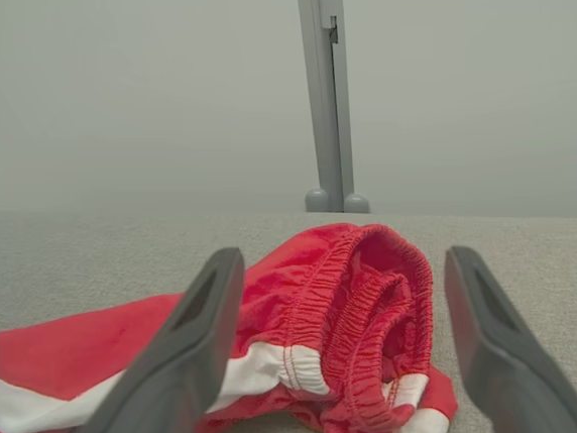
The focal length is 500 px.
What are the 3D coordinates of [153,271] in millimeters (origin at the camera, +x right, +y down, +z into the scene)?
(-107, 44, 410)

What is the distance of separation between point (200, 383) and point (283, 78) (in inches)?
27.04

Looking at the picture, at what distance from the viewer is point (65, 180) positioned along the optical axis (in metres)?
0.939

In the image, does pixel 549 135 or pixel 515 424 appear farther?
pixel 549 135

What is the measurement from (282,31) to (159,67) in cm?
20.4

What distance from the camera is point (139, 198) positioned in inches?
36.00

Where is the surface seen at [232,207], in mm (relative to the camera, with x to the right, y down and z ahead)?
(-95, -15, 869)

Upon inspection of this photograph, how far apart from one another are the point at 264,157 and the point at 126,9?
0.292 m

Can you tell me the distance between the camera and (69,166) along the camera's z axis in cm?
91.9

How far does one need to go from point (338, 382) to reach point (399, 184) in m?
0.554

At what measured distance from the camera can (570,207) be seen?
674mm

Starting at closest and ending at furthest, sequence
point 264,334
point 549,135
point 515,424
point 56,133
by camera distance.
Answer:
point 515,424 < point 264,334 < point 549,135 < point 56,133

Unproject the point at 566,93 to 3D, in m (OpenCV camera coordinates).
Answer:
(0.359, -0.160, 0.611)

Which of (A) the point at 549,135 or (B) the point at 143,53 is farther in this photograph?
(B) the point at 143,53

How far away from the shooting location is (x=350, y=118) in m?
0.718

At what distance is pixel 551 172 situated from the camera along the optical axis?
66.6 centimetres

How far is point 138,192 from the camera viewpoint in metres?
0.907

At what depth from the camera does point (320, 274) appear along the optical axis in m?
0.250

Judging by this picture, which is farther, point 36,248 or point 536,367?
point 36,248

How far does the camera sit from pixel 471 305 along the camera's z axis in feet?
0.280

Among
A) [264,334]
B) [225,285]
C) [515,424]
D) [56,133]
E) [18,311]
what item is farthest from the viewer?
[56,133]

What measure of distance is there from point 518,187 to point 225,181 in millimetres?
465

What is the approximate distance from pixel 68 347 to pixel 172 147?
2.051 feet
